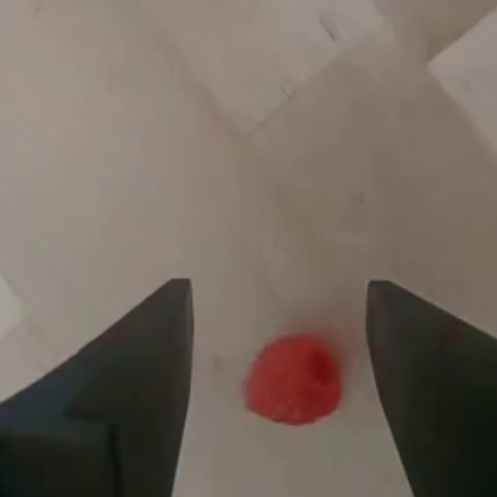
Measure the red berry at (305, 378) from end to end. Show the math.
Real size ≈ 2.4 cm
Edge pixels: (245, 378), (340, 378)
Size in the image = 340 − 245 = 95 px
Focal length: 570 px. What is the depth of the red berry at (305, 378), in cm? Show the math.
Distance = focal length × real size ÷ size in the image = 570 × 2.4 ÷ 95 = 14.4 cm
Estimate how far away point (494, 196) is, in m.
0.12
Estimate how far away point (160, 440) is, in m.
0.07
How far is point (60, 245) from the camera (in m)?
0.16
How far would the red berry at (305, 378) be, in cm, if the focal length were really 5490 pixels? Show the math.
Distance = focal length × real size ÷ size in the image = 5490 × 2.4 ÷ 95 = 138.7 cm
